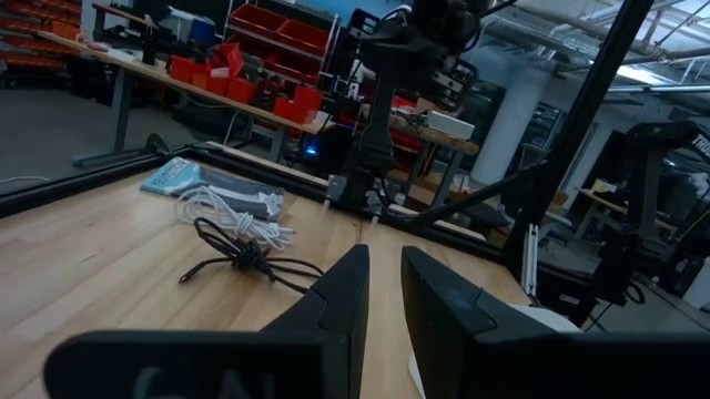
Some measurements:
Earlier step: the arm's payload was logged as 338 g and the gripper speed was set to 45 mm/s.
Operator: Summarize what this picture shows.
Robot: A robot gripper's dark jaws point over a wooden tabletop with bundled cables and a flat packet, in a workshop with red bins and other equipment behind.
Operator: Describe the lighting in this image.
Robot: Dim, with a cool bluish tint
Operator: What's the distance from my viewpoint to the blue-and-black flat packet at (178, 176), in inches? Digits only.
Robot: 25.3
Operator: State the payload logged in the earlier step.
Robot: The logged payload was 338 g.
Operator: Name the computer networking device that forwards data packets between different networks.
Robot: A router
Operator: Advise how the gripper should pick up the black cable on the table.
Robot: Grip it gently around its bundled middle so the loose ends don't snag on anything nearby.
